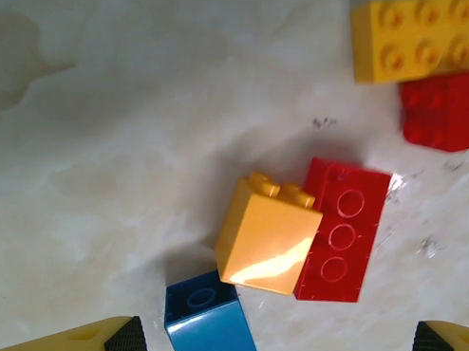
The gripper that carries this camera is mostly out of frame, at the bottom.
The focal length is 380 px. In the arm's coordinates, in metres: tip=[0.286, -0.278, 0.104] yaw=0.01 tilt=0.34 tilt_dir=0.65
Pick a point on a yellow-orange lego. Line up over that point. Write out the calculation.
Yellow-orange lego: at (271, 224)
Going straight down, the gripper lands at: (239, 253)
Offset right in the image ≈ 0.013 m
Offset up in the image ≈ 0.011 m
Image right, in the arm's axes = (cos(yaw), sin(yaw)) = (cos(0.01), sin(0.01)) = (1.000, 0.010)
Image up, in the arm's axes = (-sin(yaw), cos(yaw)) = (-0.010, 1.000)
Move = offset right × image right + offset up × image up = 0.013 × (1.000, 0.010) + 0.011 × (-0.010, 1.000) = (0.013, 0.011) m
Target = tip + move = (0.286, -0.278) + (0.013, 0.011) = (0.299, -0.267) m
Length of the move = √(0.013² + 0.011²) = 0.017 m
Lined up before the move (within 0.02 m)? 0.017 < 0.02, so yes
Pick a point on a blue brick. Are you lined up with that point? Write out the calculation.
Blue brick: at (205, 322)
Going straight down, the gripper lands at: (239, 253)
Offset right in the image ≈ -0.014 m
Offset up in the image ≈ -0.030 m
Image right, in the arm's axes = (cos(yaw), sin(yaw)) = (cos(0.01), sin(0.01)) = (1.000, 0.010)
Image up, in the arm's axes = (-sin(yaw), cos(yaw)) = (-0.010, 1.000)
Move = offset right × image right + offset up × image up = -0.014 × (1.000, 0.010) + (-0.030) × (-0.010, 1.000) = (-0.014, -0.030) m
Target = tip + move = (0.286, -0.278) + (-0.014, -0.030) = (0.272, -0.308) m
Length of the move = √((-0.014)² + (-0.030)²) = 0.033 m
Lined up (within 0.02 m)? 0.033 ≥ 0.02, so no
